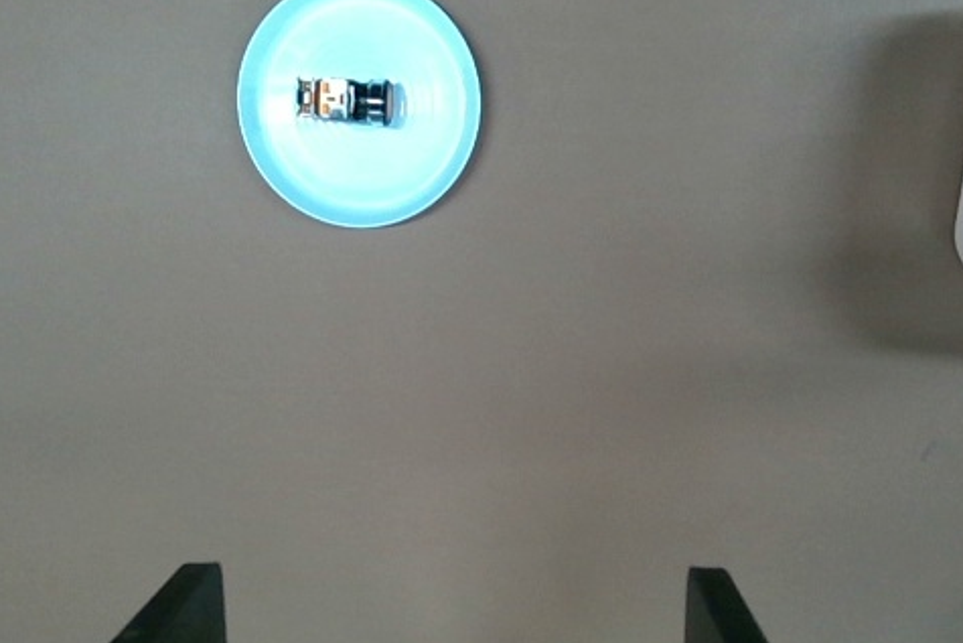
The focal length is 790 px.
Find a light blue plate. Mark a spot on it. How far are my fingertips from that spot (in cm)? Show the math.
Where the fingertips would meet: pixel (455, 610), depth ≈ 16.4 cm
Light blue plate: pixel (365, 29), depth ≈ 58.9 cm
Forward = object depth - fingertip depth = 58.9 - 16.4 = 42.5 cm
Right of the fingertips ≈ -9.4 cm
Down from the fingertips ≈ -27.5 cm
Distance = √(forward² + right² + down²) = √(42.5² + (-9.4)² + (-27.5)²) = 51.5 cm
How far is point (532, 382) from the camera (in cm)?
64.4
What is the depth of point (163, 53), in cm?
60.7
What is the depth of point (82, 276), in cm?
64.5
